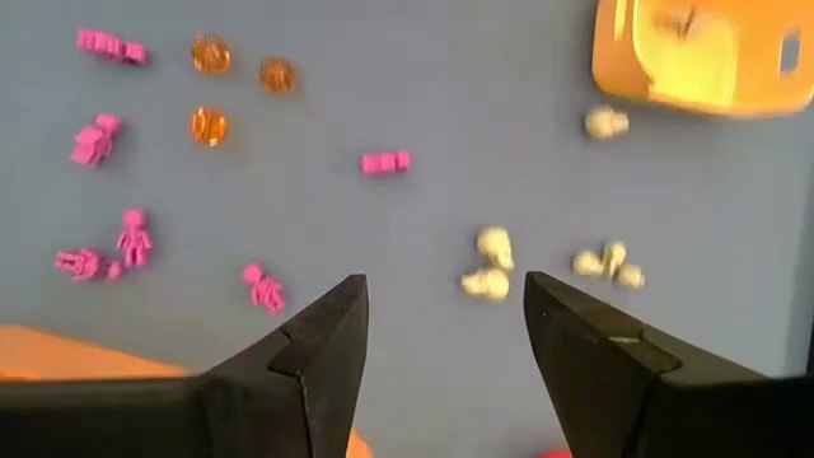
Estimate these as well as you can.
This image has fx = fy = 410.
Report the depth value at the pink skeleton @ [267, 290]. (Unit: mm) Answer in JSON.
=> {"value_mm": 266}
